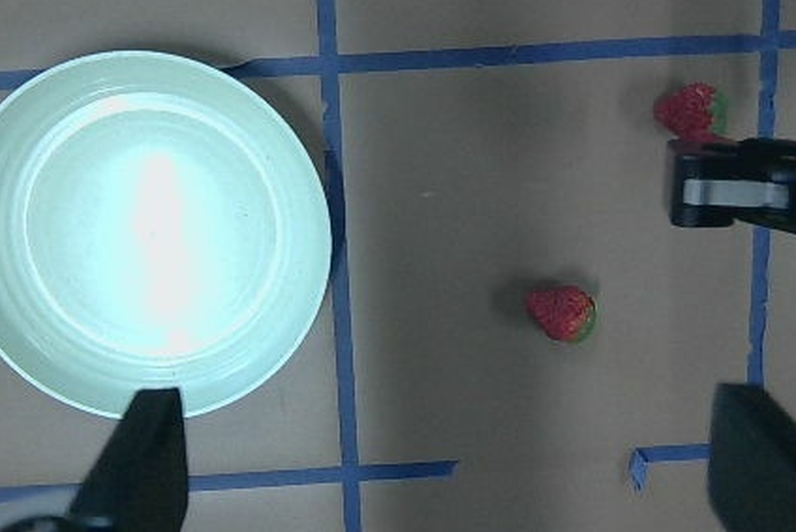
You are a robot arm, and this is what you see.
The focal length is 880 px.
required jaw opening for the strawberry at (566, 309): 4 cm
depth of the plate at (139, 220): 48 cm
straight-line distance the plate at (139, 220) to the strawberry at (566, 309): 24 cm
